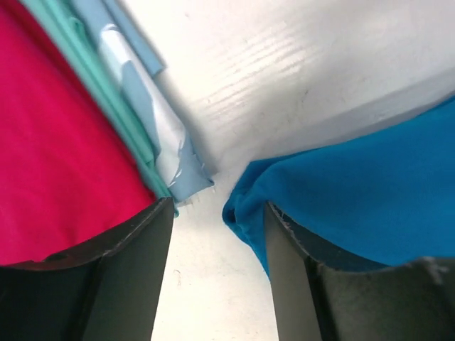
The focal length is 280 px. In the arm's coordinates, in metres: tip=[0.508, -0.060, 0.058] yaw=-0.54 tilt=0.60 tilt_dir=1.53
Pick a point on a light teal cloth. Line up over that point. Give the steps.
Light teal cloth: pixel (64, 28)
Spot straight below the gripper: (235, 181)
Gap right in the picture ~ -0.088 m
Gap up in the picture ~ 0.088 m
Picture right, in the arm's axes = (cos(yaw), sin(yaw)) = (cos(-0.54), sin(-0.54)) = (0.858, -0.514)
Picture up, in the arm's axes = (-sin(yaw), cos(yaw)) = (0.514, 0.858)
Move = gap right * picture right + gap up * picture up = -0.088 * (0.858, -0.514) + 0.088 * (0.514, 0.858) = (-0.030, 0.121) m
Target = tip + move = (0.508, -0.060) + (-0.030, 0.121) = (0.478, 0.061) m
Length of the move = sqrt((-0.030)**2 + 0.121**2) = 0.125 m
Lined up already (within 0.02 m)? 0.125 >= 0.02, so no
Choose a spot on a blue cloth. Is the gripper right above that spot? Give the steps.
Blue cloth: pixel (375, 193)
Spot straight below the gripper: (235, 181)
Gap right in the picture ~ 0.080 m
Gap up in the picture ~ 0.006 m (measured parallel to the ground, though from here the point appears below the landing spot)
Picture right, in the arm's axes = (cos(yaw), sin(yaw)) = (cos(-0.54), sin(-0.54)) = (0.858, -0.514)
Picture up, in the arm's axes = (-sin(yaw), cos(yaw)) = (0.514, 0.858)
Move = gap right * picture right + gap up * picture up = 0.080 * (0.858, -0.514) + 0.006 * (0.514, 0.858) = (0.072, -0.036) m
Target = tip + move = (0.508, -0.060) + (0.072, -0.036) = (0.580, -0.096) m
Length of the move = sqrt(0.072**2 + (-0.036)**2) = 0.080 m
Lined up (within 0.02 m)? 0.080 >= 0.02, so no
